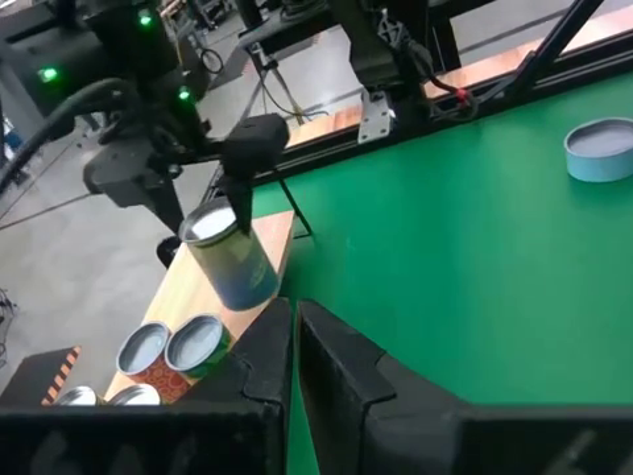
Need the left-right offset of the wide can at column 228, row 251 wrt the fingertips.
Left: 3.5 cm.
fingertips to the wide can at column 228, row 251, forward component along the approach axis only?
Approx. 27.2 cm.
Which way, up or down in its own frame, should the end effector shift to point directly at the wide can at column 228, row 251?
Down.
